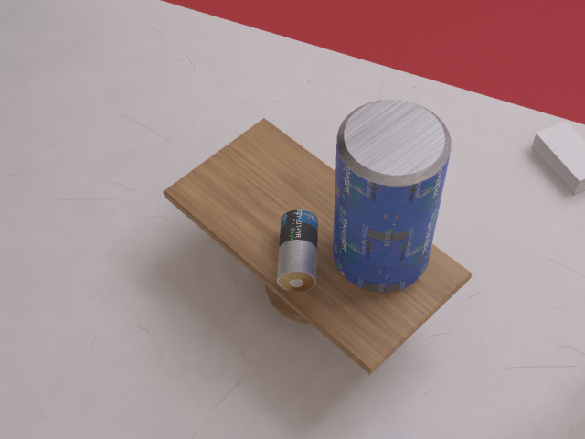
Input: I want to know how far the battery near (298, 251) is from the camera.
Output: 56.4 cm.
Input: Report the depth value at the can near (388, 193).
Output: 48.4 cm.
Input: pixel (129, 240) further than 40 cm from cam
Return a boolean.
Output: True
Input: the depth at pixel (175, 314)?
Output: 65.0 cm.
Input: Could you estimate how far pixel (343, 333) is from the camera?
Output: 55.7 cm.
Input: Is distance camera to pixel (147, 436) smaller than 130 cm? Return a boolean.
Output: True
